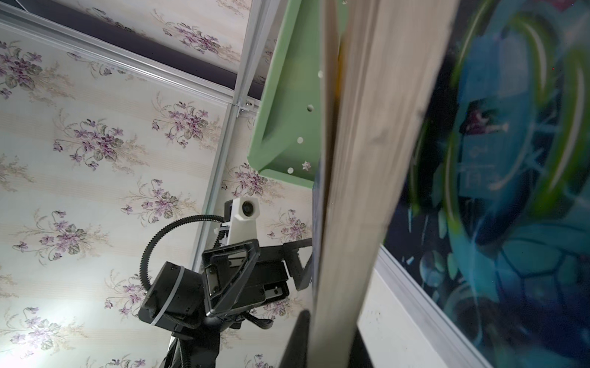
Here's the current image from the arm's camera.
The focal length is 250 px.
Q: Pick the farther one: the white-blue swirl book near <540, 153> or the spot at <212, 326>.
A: spot at <212, 326>
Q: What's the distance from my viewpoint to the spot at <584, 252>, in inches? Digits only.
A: 2.4
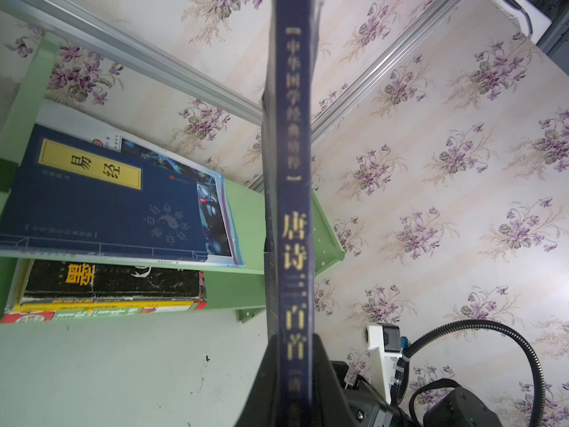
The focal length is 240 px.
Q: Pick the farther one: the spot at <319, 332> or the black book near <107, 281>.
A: spot at <319, 332>
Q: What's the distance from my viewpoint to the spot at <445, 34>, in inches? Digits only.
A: 23.7
